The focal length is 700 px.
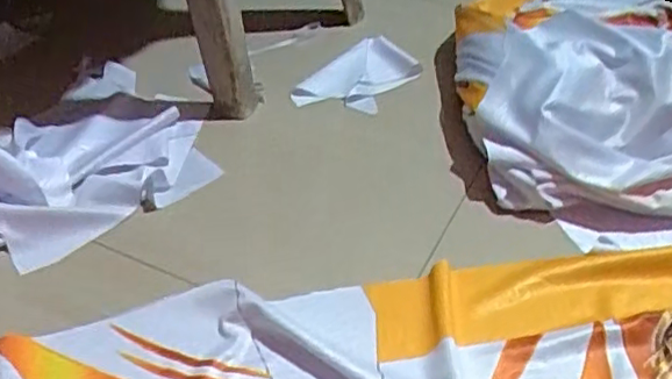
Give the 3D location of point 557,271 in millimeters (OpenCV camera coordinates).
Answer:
(198, 73, 623)

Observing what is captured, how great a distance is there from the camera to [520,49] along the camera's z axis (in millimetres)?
734

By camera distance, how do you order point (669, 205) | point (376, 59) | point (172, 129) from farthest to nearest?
point (376, 59), point (172, 129), point (669, 205)

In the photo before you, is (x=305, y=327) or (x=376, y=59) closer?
(x=305, y=327)

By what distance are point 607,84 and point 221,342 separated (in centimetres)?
46.8

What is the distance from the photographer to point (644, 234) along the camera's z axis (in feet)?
2.129

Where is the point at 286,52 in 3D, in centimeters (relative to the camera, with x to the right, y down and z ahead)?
(-6.8, -18.9, 96.6)

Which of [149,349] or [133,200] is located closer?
[149,349]

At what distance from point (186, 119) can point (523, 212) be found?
380 millimetres

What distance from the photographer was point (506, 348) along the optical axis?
558 mm

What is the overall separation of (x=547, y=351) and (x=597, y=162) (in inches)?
9.43

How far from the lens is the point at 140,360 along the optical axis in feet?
1.803

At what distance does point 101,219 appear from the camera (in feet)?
2.179

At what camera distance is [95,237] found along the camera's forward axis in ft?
2.121

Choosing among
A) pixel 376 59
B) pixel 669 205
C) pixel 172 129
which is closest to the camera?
pixel 669 205

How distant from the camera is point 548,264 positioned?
2.066 ft

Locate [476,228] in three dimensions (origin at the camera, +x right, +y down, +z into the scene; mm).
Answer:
(138, 38, 687)

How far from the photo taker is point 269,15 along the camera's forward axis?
1091 millimetres

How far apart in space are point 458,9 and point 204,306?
542 mm

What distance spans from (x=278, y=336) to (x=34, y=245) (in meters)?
0.247

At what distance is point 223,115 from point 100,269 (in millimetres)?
260

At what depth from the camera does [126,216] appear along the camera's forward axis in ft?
2.206
